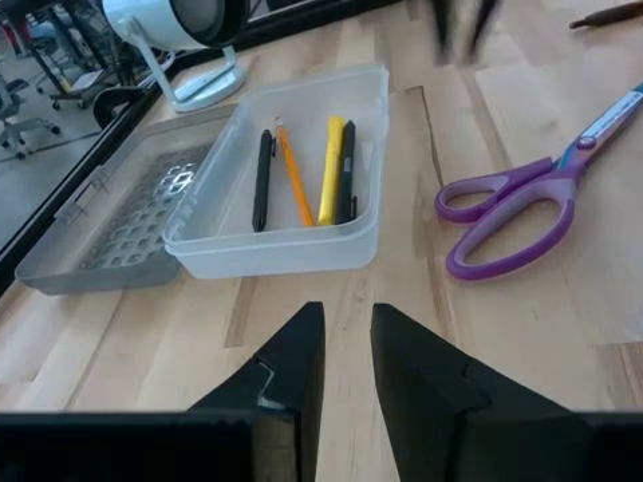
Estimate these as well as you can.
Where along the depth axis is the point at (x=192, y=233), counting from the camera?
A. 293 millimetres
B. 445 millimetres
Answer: A
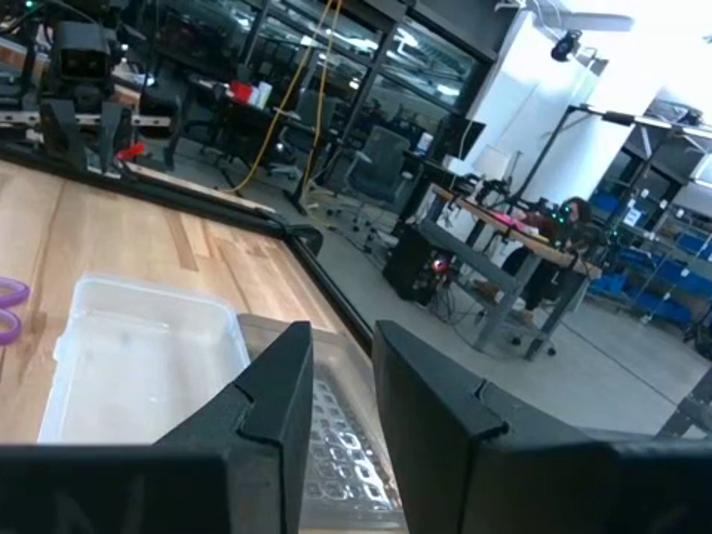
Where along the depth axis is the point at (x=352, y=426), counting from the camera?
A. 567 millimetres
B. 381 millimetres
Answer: B
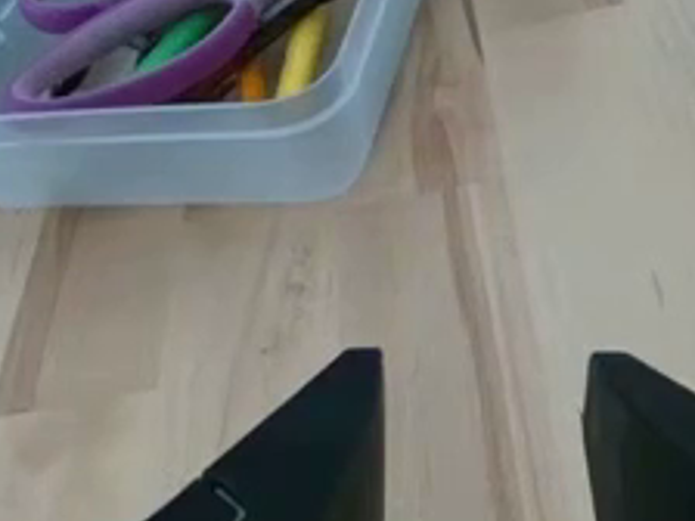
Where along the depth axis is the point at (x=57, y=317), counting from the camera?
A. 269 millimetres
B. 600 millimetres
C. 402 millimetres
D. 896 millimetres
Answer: A
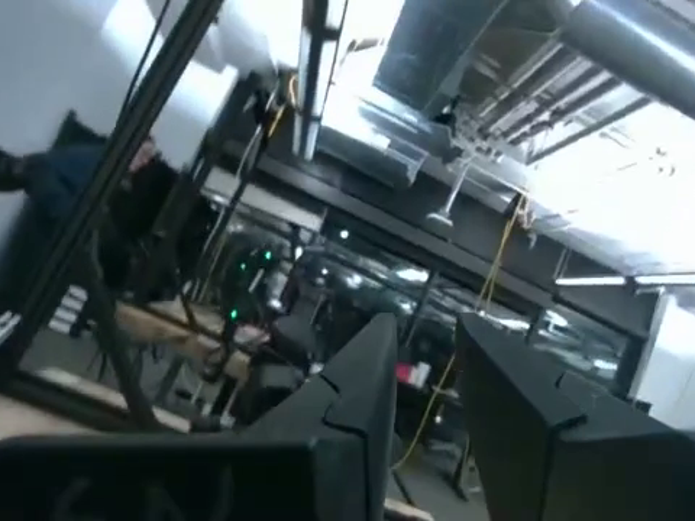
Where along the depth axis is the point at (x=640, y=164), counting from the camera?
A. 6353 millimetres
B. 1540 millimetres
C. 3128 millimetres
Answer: C
